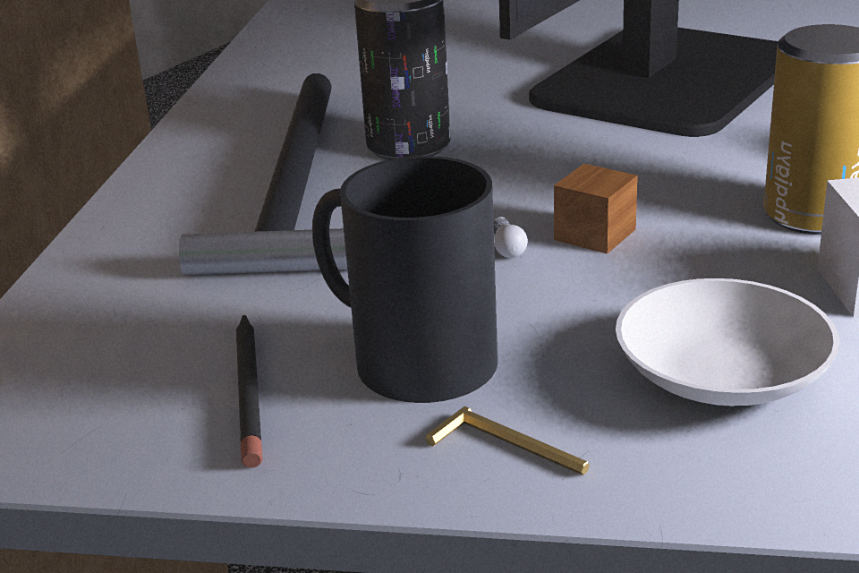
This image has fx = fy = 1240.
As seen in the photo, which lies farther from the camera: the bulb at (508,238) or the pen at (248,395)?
The bulb.
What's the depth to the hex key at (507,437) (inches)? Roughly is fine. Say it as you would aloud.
Twenty-five inches.
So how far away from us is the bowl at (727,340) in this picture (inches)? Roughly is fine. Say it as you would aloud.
Twenty-seven inches.
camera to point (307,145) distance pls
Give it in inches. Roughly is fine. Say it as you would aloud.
Thirty-seven inches.
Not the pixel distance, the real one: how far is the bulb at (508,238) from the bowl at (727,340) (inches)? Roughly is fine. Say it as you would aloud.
Six inches.
